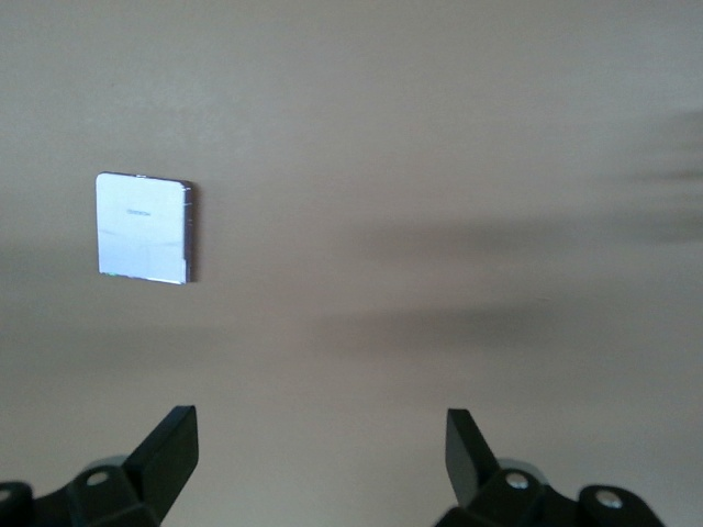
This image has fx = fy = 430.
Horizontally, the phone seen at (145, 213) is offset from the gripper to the left.
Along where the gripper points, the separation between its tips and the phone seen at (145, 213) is 7.5 in.
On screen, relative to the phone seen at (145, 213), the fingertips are lower.
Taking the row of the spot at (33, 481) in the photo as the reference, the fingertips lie above it.
